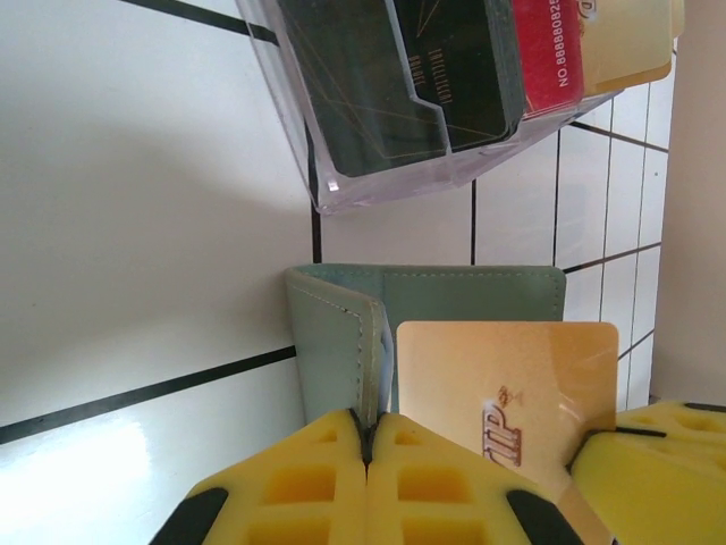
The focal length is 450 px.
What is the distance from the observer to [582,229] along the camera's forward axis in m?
0.328

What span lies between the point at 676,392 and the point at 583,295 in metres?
0.340

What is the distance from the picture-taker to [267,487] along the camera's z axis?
0.068 meters

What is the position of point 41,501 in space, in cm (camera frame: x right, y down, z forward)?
(-7.5, 5.3, 10.4)

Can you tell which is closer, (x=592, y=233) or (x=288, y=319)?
(x=288, y=319)

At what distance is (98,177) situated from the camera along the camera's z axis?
0.106 metres

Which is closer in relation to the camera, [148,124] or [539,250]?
[148,124]

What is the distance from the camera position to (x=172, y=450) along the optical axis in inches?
4.95

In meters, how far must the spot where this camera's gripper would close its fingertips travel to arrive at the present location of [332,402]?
0.022

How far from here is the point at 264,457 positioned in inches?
2.89

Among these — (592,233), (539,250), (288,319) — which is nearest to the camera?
(288,319)

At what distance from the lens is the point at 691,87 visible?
0.495 metres

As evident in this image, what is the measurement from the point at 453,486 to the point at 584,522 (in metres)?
0.070

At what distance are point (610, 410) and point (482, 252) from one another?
0.131 metres

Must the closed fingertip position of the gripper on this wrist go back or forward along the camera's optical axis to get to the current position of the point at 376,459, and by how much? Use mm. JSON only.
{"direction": "back", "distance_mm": 21}

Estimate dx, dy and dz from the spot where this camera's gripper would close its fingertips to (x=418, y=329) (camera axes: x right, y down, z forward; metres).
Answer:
(0.013, -0.020, 0.020)

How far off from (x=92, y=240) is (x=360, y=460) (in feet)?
0.271

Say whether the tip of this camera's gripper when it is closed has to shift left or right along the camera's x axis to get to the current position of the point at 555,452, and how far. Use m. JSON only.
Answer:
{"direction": "right", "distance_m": 0.048}

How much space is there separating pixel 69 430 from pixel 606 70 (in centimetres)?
20.2

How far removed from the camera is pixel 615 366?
109mm

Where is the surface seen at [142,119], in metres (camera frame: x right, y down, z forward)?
(-0.055, -0.039, 0.112)

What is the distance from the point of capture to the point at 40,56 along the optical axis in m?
0.096

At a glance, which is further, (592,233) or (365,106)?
(592,233)

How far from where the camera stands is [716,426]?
116mm

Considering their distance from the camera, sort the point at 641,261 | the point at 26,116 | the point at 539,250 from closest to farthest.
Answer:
the point at 26,116
the point at 539,250
the point at 641,261

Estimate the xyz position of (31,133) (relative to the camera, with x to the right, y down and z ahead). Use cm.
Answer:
(-7.2, -3.1, 9.7)

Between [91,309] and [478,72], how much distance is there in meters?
0.116
